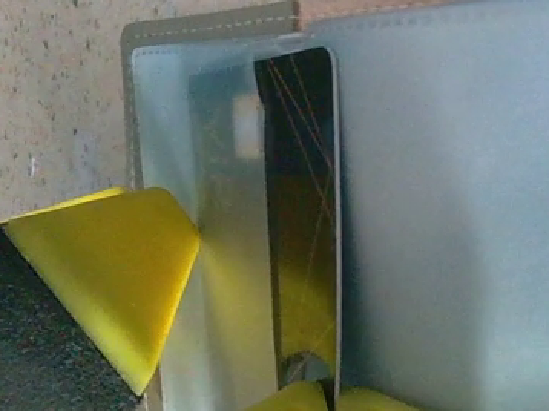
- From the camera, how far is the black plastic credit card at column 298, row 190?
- 9.9cm
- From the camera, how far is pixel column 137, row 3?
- 15.8cm
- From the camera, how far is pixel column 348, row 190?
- 8.8cm
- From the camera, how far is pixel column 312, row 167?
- 9.4cm
